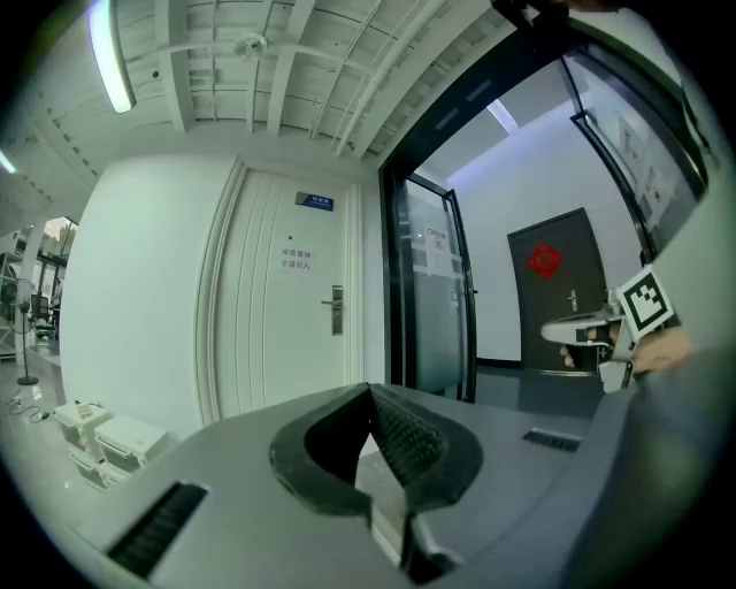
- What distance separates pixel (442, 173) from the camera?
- Roughly 462 cm.
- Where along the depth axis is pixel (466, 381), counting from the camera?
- About 146 cm from the camera.
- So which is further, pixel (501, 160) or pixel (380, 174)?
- Pixel (501, 160) is the more distant one.
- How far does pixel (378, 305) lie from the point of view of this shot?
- Estimated at 133 cm.
